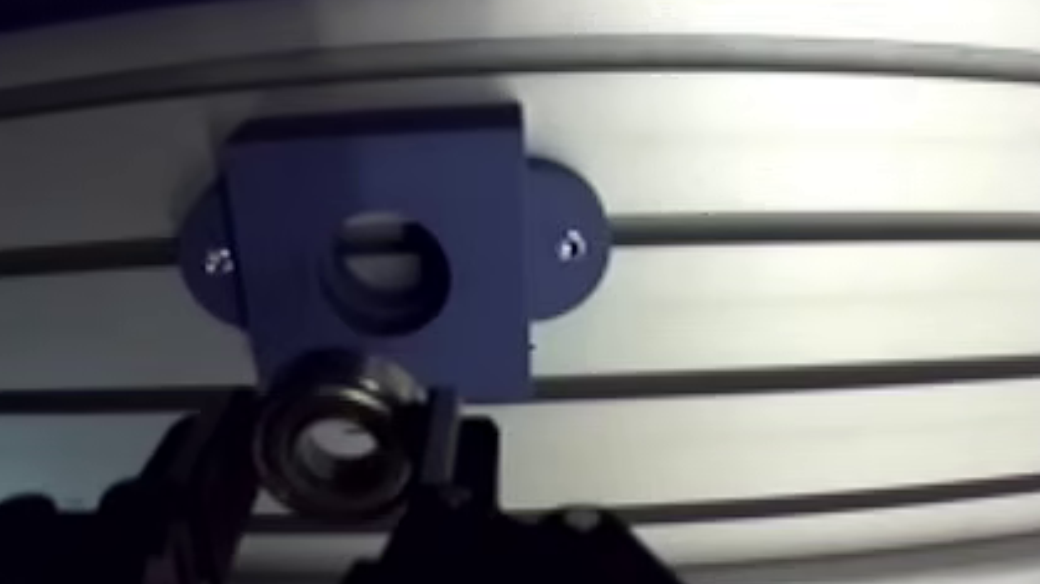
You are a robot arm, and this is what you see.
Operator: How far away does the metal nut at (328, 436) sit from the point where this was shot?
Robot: 0.178 meters
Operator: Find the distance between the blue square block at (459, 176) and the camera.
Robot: 0.229 meters
